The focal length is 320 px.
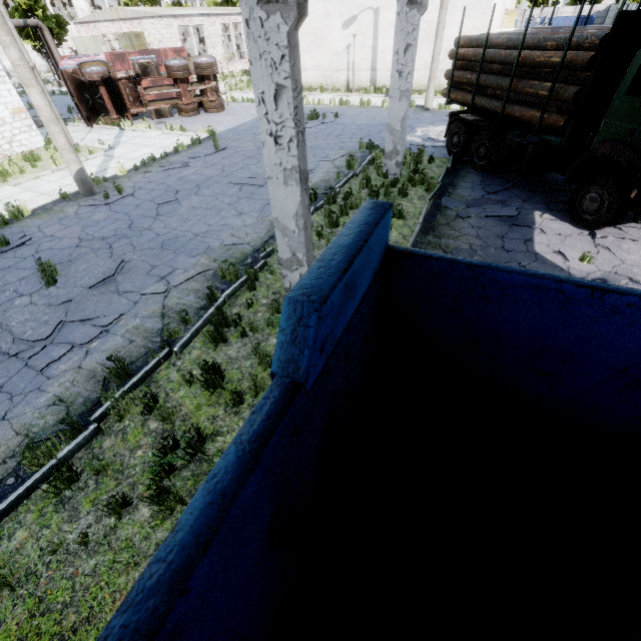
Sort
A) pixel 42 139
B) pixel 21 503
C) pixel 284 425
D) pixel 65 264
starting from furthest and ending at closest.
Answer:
pixel 42 139 → pixel 65 264 → pixel 21 503 → pixel 284 425

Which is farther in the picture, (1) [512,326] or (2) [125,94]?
(2) [125,94]

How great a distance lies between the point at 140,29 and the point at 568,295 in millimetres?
42380

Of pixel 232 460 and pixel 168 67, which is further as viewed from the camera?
pixel 168 67

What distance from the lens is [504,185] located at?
10.3 metres

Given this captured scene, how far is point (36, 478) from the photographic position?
4.01 meters

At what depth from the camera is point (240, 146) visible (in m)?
14.9

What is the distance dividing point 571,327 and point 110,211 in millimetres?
12117

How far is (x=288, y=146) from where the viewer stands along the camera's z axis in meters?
4.68

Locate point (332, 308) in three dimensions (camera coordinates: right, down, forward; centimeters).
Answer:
(5, -5, 147)

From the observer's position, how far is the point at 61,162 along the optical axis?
13680 mm

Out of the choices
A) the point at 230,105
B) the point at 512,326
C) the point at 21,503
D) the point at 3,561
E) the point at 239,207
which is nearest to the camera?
the point at 512,326

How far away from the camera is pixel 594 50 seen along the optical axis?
23.0 feet

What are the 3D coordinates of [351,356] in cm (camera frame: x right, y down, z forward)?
(19, 22, 202)

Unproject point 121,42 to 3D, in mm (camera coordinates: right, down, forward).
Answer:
(-17630, -24647, 28422)

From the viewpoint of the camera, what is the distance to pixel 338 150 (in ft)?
45.2

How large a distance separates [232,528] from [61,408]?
17.3 ft

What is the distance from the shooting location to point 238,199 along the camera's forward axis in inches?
410

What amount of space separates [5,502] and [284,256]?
511cm

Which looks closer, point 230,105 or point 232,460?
point 232,460

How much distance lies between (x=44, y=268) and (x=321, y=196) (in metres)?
7.63

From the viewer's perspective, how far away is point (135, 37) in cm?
2923

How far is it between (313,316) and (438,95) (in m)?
26.7
